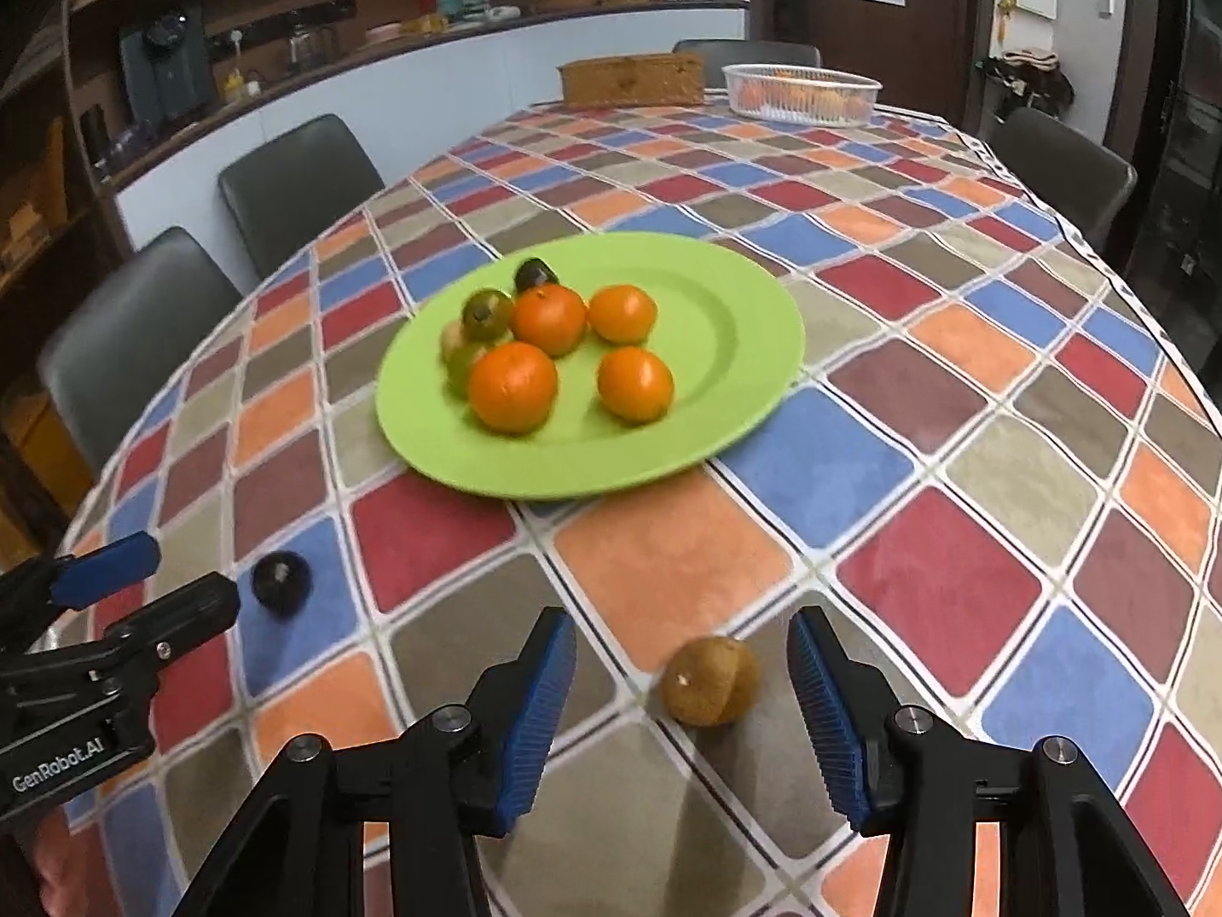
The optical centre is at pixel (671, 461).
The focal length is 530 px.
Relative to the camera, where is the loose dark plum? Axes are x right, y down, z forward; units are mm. -159, 42, 162
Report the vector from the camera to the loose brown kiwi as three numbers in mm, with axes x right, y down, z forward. 8, 55, 135
